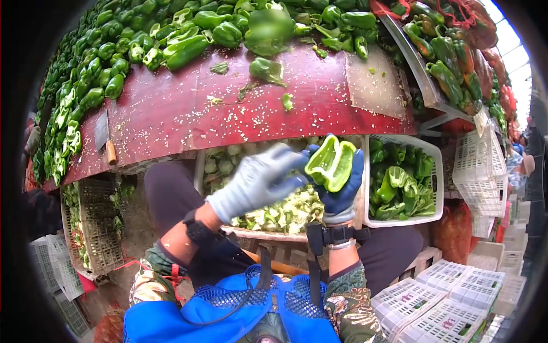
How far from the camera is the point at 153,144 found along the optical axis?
358mm

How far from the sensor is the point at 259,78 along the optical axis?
0.42 m

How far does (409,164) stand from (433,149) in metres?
0.18

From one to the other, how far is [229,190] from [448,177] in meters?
1.23

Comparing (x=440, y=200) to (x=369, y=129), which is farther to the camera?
(x=440, y=200)

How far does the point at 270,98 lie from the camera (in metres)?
0.42

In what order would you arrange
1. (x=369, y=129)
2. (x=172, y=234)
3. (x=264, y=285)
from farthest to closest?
(x=369, y=129)
(x=264, y=285)
(x=172, y=234)

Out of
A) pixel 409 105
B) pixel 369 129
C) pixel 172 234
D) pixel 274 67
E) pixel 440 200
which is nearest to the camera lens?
pixel 172 234

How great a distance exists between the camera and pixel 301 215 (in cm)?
50.7

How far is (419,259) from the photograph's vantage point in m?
0.74

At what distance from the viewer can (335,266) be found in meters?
0.30

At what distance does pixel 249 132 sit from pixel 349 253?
1.144 feet

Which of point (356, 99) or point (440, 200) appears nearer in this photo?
point (356, 99)

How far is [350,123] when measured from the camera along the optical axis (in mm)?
460

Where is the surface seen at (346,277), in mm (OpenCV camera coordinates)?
(107, 187, 277)

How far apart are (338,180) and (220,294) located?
308 millimetres

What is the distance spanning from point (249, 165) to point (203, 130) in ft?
0.76

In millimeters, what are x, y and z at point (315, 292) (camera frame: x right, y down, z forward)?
(58, 253, 325)

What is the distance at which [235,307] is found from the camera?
212 mm

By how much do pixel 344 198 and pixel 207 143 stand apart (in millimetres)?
334

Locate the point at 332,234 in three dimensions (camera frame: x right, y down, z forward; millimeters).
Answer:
(83, 111, 320)

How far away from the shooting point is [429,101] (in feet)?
1.19
